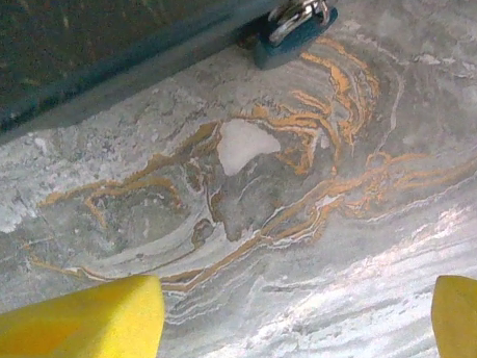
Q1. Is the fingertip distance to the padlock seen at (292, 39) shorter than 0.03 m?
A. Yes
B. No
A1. B. No

